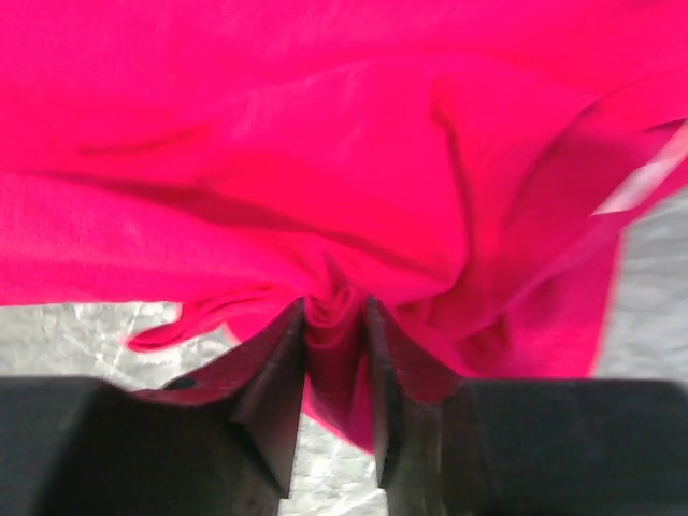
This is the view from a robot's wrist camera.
What's the depth of the point at [428, 238] in this frame? -> 0.184 metres
Please determine whether the point at [423, 238] is closer to the camera than the point at [276, 458]. -> no
Say the depth of the point at [380, 22]. -> 0.170 metres
Are the camera and the point at [412, 131] separated by more than 0.1 metres? -> yes
Checking: how far is the point at [393, 122] from the point at [276, 458]? -> 0.135 metres
What depth would a depth sensor at the camera report for the point at [208, 83]? -> 0.179 metres
